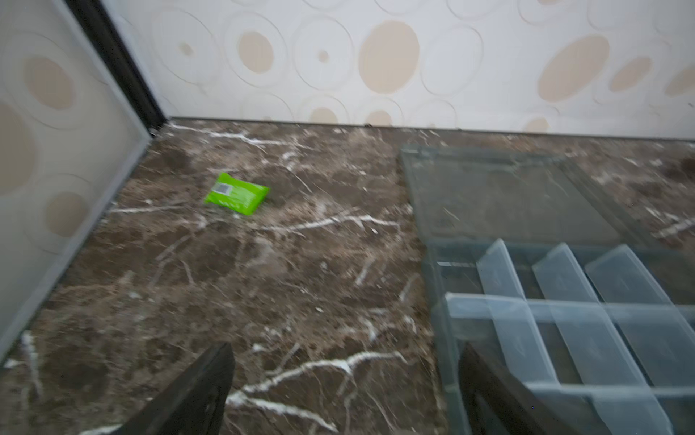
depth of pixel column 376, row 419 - 0.22 metres.
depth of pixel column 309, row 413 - 0.22 metres.
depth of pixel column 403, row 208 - 0.36 metres.
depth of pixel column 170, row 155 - 0.39 metres.
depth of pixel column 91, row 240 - 0.30 metres.
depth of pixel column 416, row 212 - 0.33 metres.
